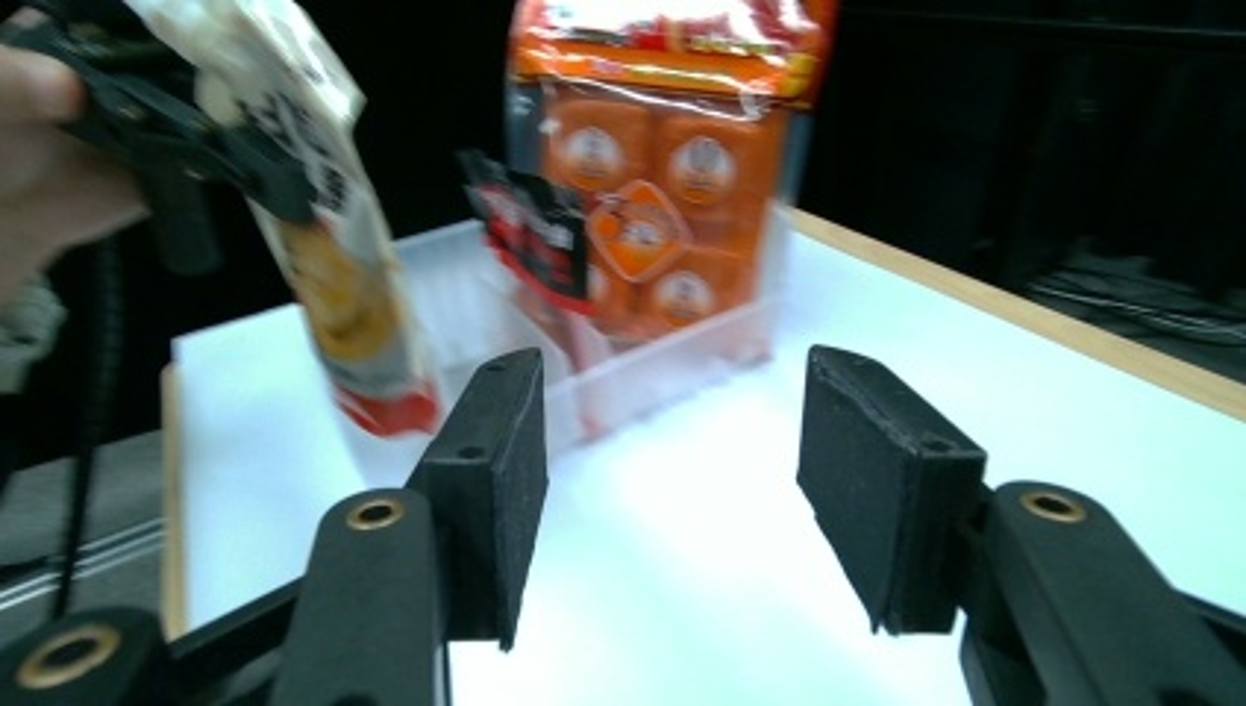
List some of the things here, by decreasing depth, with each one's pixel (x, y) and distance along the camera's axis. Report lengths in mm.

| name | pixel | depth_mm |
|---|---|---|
| clear plastic bin | [462, 295] | 419 |
| orange snack bag | [677, 136] | 378 |

